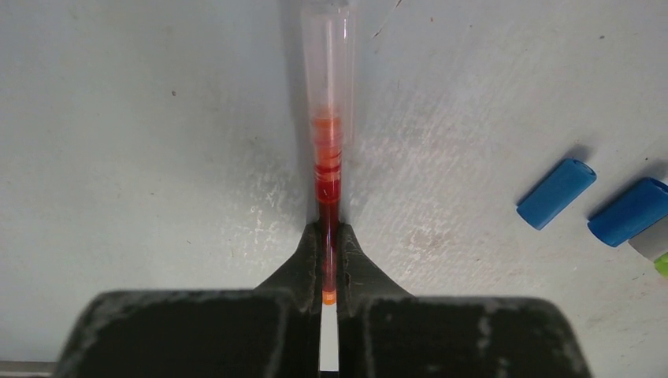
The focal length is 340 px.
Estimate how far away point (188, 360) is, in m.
0.031
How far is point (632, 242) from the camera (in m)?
0.170
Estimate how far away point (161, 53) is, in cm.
9.4
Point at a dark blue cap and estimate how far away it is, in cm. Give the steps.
Pixel: (571, 177)
Edges: (527, 222), (584, 165)
Apparent size = sqrt((584 - 527)^2 + (222 - 165)^2) = 81 px
True size ≈ 3.1 cm
Depth = focal length * true size / apparent size = 340 * 3.1 / 81 = 13.0 cm
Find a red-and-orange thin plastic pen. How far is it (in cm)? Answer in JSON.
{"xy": [328, 21], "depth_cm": 9.1}
